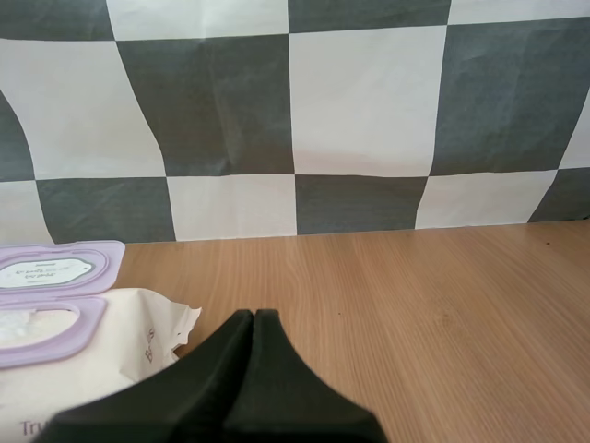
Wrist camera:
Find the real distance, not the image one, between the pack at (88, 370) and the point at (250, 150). 11 in or so.
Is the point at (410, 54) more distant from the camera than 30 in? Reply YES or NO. NO.
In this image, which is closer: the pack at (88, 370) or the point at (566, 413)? That would be the pack at (88, 370).
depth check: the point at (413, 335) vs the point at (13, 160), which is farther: The point at (13, 160) sits farther back.
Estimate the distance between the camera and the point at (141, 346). Roughly 9 in.
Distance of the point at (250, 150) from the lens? The depth is 16 in.
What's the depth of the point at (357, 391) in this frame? The point at (357, 391) sits about 10 in away.
